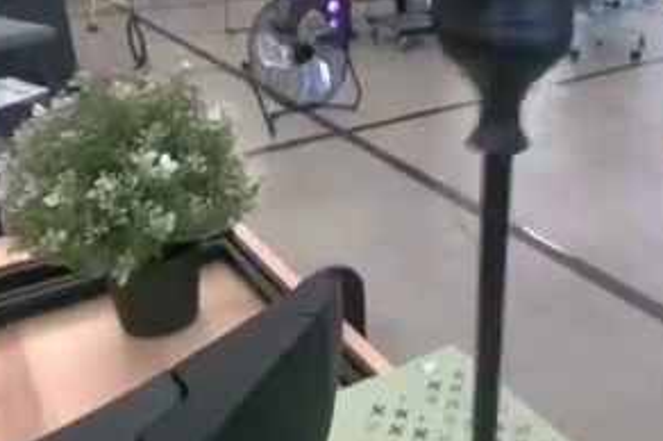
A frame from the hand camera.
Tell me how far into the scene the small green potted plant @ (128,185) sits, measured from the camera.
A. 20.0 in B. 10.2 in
A. 20.0 in
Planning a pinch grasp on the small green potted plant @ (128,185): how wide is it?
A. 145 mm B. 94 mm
A. 145 mm
